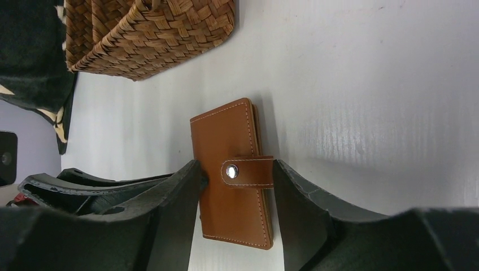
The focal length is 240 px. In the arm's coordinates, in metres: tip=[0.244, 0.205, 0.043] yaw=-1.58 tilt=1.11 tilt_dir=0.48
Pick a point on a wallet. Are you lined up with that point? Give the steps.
Wallet: at (235, 218)
Where the gripper would land if it went straight down: (253, 162)
Gap right in the picture ≈ -0.024 m
Gap up in the picture ≈ -0.044 m
Picture right, in the arm's axes = (cos(yaw), sin(yaw)) = (cos(-1.58), sin(-1.58)) = (-0.009, -1.000)
Picture up, in the arm's axes = (-sin(yaw), cos(yaw)) = (1.000, -0.009)
Move = gap right · picture right + gap up · picture up = -0.024 · (-0.009, -1.000) + (-0.044) · (1.000, -0.009) = (-0.044, 0.024) m
Goal = tip + move = (0.244, 0.205) + (-0.044, 0.024) = (0.200, 0.229) m
Length of the move = √((-0.044)² + 0.024²) = 0.050 m
Lined up (within 0.02 m)? 0.050 ≥ 0.02, so no
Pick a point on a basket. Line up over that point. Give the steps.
Basket: at (134, 36)
Where the gripper would land if it went straight down: (253, 162)
Gap right in the picture ≈ -0.076 m
Gap up in the picture ≈ 0.092 m
Picture right, in the arm's axes = (cos(yaw), sin(yaw)) = (cos(-1.58), sin(-1.58)) = (-0.009, -1.000)
Picture up, in the arm's axes = (-sin(yaw), cos(yaw)) = (1.000, -0.009)
Move = gap right · picture right + gap up · picture up = -0.076 · (-0.009, -1.000) + 0.092 · (1.000, -0.009) = (0.093, 0.075) m
Goal = tip + move = (0.244, 0.205) + (0.093, 0.075) = (0.337, 0.280) m
Length of the move = √(0.093² + 0.075²) = 0.119 m
Already lined up (within 0.02 m)? 0.119 ≥ 0.02, so no
